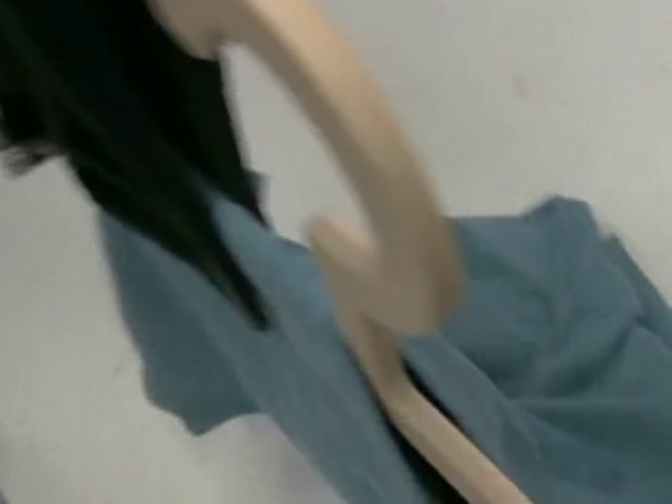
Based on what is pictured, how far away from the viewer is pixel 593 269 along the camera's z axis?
22.90 inches

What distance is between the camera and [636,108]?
66.5 cm

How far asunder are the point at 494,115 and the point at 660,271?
0.572 feet

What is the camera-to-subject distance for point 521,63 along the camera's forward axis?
2.352 feet

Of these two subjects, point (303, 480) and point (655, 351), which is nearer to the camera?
point (655, 351)

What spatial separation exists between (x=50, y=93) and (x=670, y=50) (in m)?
0.52

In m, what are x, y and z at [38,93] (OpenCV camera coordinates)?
(-0.080, -0.042, 0.281)

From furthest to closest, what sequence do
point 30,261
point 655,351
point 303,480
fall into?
point 30,261 > point 303,480 > point 655,351

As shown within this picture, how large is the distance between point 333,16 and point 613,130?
0.840ft

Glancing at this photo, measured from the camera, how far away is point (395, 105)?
2.414 feet

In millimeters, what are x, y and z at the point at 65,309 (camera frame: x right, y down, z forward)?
(-199, 44, 742)

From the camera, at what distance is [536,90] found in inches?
27.58

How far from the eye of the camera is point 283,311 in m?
0.28

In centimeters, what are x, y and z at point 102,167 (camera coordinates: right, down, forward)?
(-6.7, -2.3, 29.6)

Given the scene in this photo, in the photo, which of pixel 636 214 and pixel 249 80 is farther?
pixel 249 80

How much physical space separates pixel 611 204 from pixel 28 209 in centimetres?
45.6

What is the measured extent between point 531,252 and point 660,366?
0.347ft

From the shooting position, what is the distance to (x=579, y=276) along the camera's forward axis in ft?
1.91

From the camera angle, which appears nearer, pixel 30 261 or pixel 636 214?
pixel 636 214

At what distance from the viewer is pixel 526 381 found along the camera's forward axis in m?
0.54

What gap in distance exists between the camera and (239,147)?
0.964ft

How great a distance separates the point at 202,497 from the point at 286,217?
0.21 m

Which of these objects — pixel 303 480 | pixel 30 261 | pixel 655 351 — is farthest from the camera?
pixel 30 261
